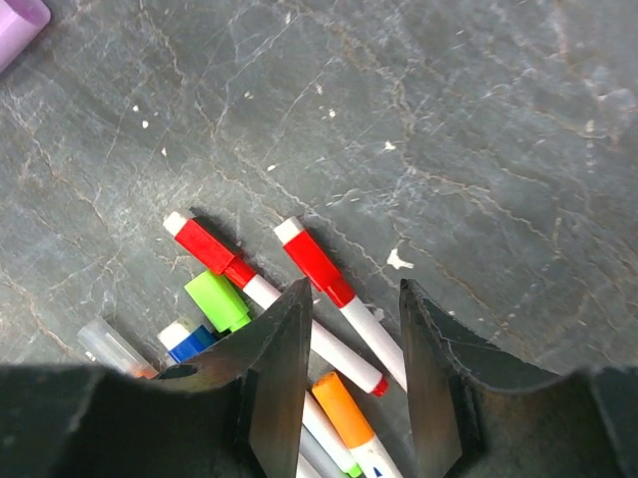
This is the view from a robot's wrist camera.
> what depth is the spot at (154, 245) at
I need it in centimetres. A rough figure will do. Write numbers in words.
Nineteen centimetres.
> Give the depth of the spot at (264, 67) relative to the camera. I need it in centimetres. A rough figure will do. Write numbers in words.
Eighteen centimetres.
> Would you say the spot at (113, 224) lies more than 50 centimetres from where the camera is?
No.
> I'm wondering how far the spot at (154, 245) is from the spot at (385, 452). I need it in centimetres. A rough figure will do. Write numbers in words.
Thirteen centimetres.
> How far is the spot at (19, 152) located from the spot at (225, 18) (centimetres)? A rough figure will do. Write numbers in words.
Ten centimetres.
> Is distance camera to the spot at (385, 452) smaller than 8 centimetres?
No.
